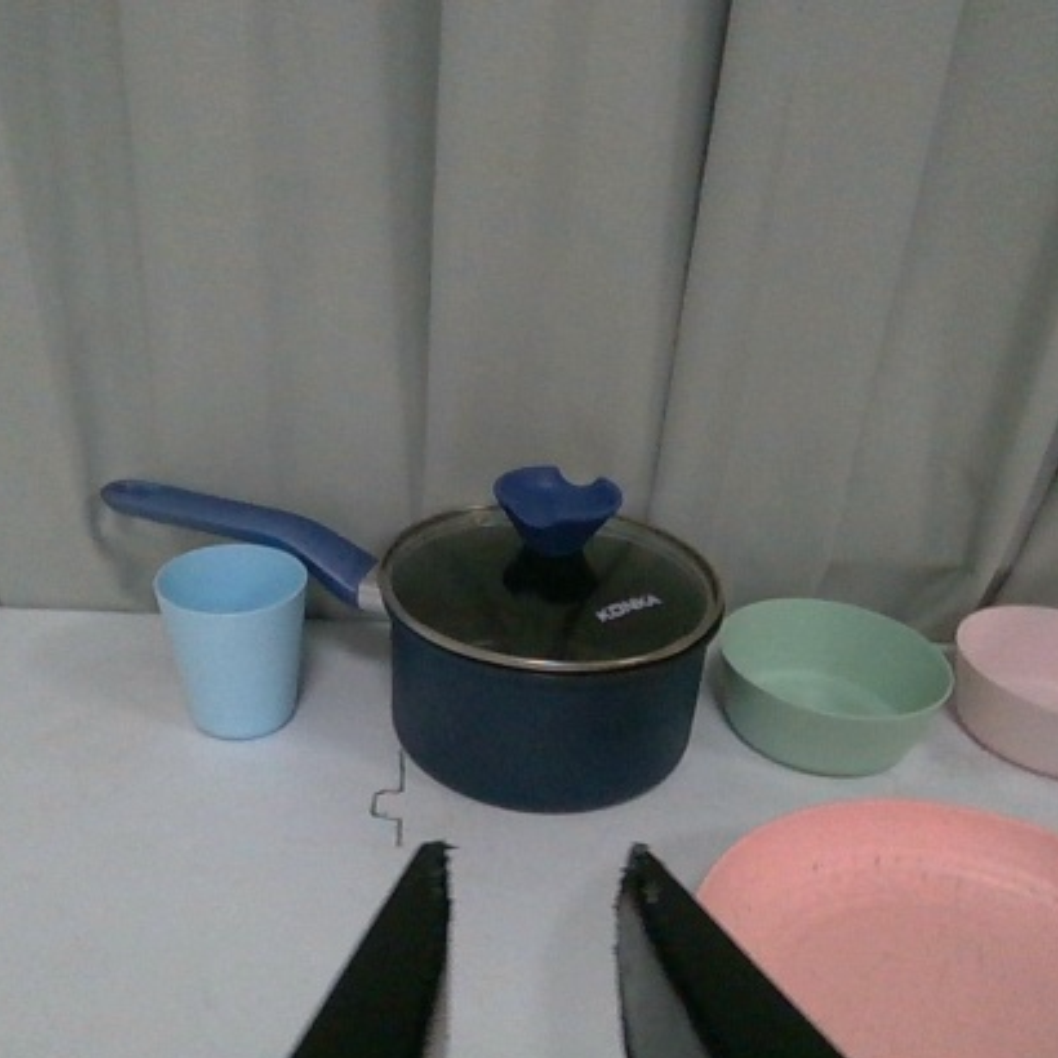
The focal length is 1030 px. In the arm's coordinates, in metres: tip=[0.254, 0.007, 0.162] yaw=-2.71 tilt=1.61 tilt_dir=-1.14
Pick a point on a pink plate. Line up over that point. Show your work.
Pink plate: at (1030, 994)
Where the gripper would land: below the picture
Error right in the picture ≈ 0.241 m
Error up in the picture ≈ 0.207 m
Picture right, in the arm's axes = (cos(yaw), sin(yaw)) = (cos(-2.71), sin(-2.71)) = (-0.908, -0.418)
Picture up, in the arm's axes = (-sin(yaw), cos(yaw)) = (0.418, -0.908)
Move = error right × picture right + error up × picture up = 0.241 × (-0.908, -0.418) + 0.207 × (0.418, -0.908) = (-0.132, -0.289) m
Target = tip + move = (0.254, 0.007) + (-0.132, -0.289) = (0.122, -0.282) m
Length of the move = √((-0.132)² + (-0.289)²) = 0.318 m
Lined up to begin with (within 0.02 m)? 0.318 ≥ 0.02, so no
